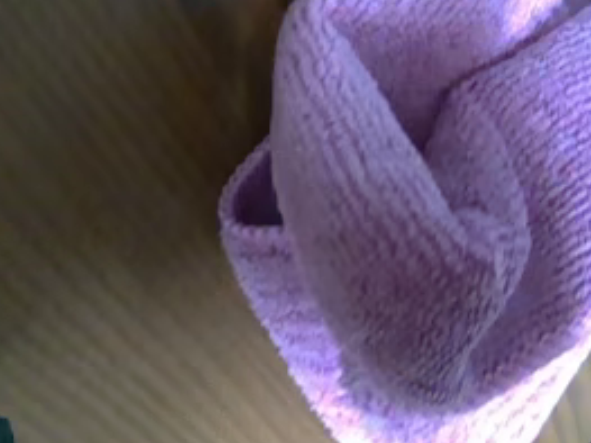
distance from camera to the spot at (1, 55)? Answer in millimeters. 108 mm
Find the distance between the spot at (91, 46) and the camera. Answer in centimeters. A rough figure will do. 12 cm
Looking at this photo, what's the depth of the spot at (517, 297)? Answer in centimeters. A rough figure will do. 12 cm
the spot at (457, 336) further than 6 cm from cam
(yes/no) Yes
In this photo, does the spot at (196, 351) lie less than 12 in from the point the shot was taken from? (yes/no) Yes
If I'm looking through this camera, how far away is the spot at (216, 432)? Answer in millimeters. 156 mm
